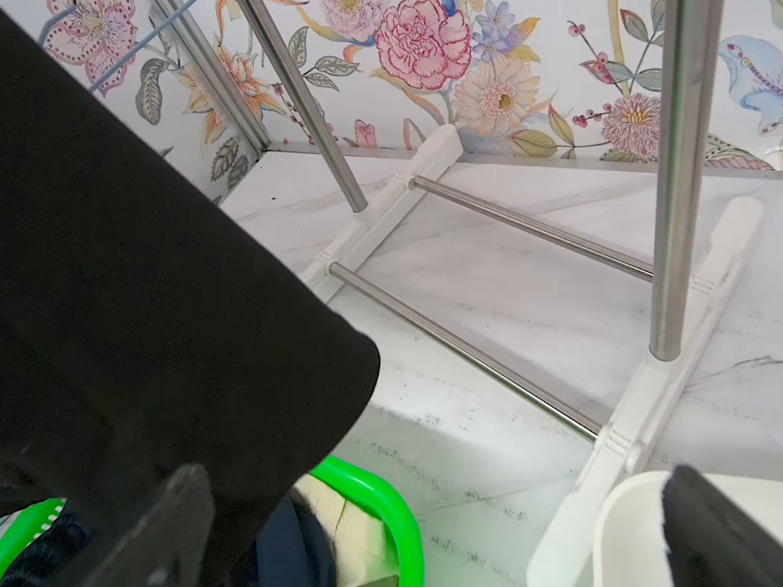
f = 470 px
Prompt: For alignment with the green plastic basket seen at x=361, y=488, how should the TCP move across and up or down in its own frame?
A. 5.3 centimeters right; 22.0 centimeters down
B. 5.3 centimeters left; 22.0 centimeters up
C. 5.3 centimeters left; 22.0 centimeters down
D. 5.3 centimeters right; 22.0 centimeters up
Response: C

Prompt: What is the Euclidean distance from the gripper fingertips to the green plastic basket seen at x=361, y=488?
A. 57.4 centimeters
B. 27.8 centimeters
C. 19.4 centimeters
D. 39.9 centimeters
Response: B

